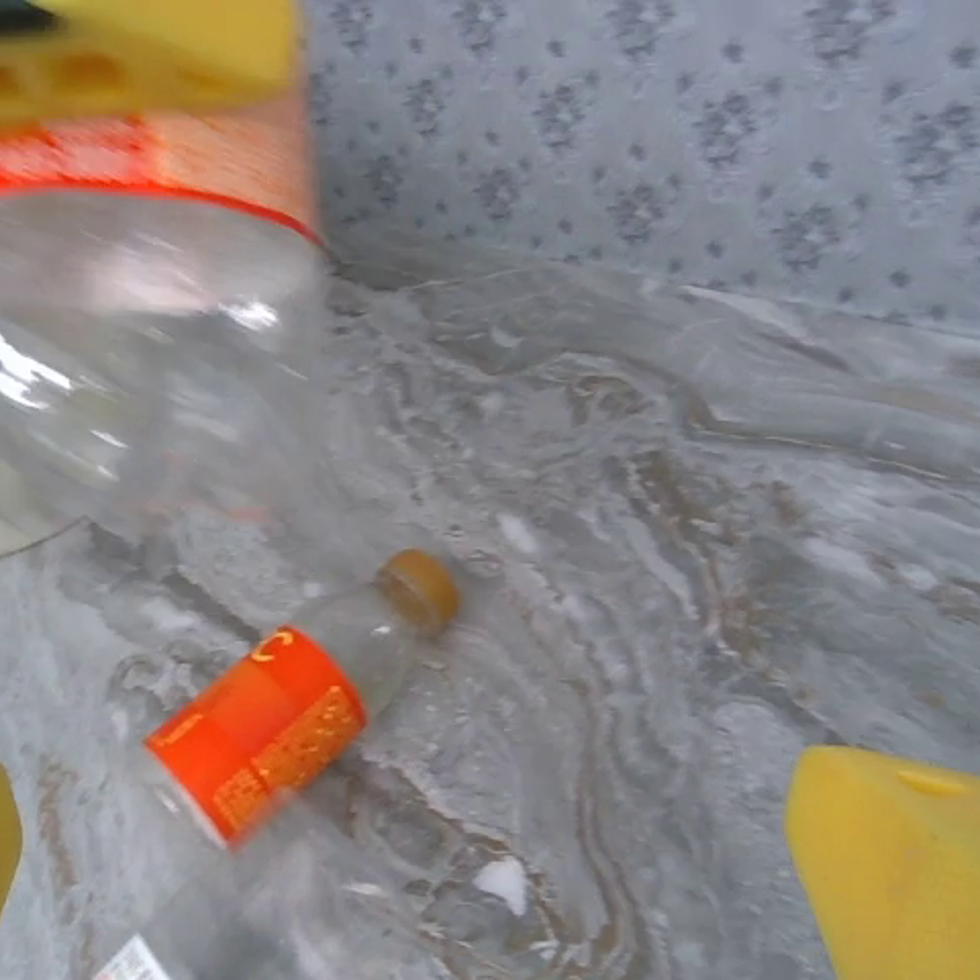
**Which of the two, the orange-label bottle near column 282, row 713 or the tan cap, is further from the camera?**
the tan cap

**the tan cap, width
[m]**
0.041 m

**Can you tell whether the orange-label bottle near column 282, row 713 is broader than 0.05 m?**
yes

